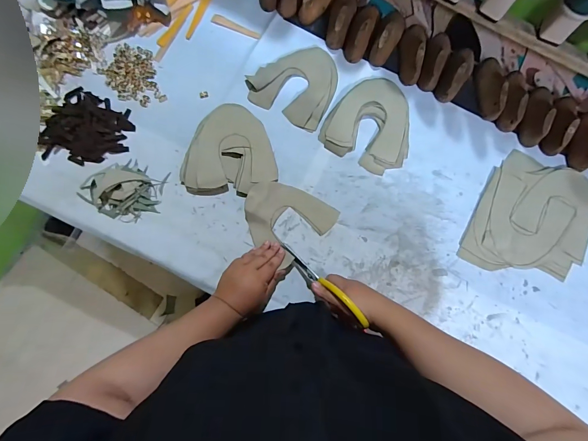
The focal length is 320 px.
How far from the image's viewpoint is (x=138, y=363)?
0.38 m

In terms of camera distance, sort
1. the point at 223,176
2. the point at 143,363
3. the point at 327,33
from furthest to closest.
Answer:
the point at 327,33 → the point at 223,176 → the point at 143,363

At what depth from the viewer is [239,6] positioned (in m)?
0.70

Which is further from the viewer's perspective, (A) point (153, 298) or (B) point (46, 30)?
(A) point (153, 298)

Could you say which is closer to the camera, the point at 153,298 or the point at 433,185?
the point at 433,185

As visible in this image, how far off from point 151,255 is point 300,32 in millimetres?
560

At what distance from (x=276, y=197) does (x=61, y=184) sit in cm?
41.1

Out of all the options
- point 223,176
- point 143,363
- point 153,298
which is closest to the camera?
point 143,363

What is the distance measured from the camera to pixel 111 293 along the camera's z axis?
1362 millimetres

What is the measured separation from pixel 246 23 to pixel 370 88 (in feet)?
1.02

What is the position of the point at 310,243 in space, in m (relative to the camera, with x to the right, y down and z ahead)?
(0.032, 0.044, 0.613)

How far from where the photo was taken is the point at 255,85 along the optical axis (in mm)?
652

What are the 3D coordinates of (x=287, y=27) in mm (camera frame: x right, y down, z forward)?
(-15, -424, 701)

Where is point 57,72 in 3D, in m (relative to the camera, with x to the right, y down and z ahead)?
(-0.485, -0.304, 0.654)

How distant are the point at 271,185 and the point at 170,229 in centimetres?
20.9

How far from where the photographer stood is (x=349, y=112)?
0.65 m

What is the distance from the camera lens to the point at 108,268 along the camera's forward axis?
1365 mm

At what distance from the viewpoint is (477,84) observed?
68.0 centimetres

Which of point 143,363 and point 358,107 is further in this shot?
point 358,107

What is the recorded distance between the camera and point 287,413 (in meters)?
0.24

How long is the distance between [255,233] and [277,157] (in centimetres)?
15.8

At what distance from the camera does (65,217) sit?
60.5 centimetres

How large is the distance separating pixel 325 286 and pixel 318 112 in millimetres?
363
